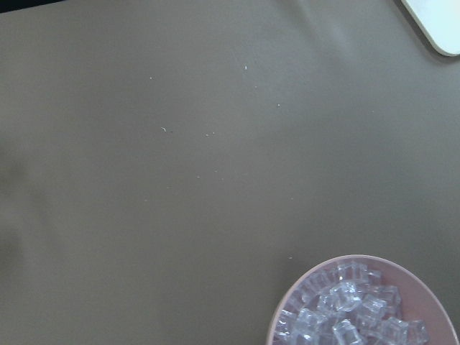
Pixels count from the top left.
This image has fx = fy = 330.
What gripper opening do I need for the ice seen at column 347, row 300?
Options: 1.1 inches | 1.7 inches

1.1 inches

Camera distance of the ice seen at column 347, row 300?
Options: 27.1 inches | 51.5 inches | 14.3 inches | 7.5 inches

14.3 inches

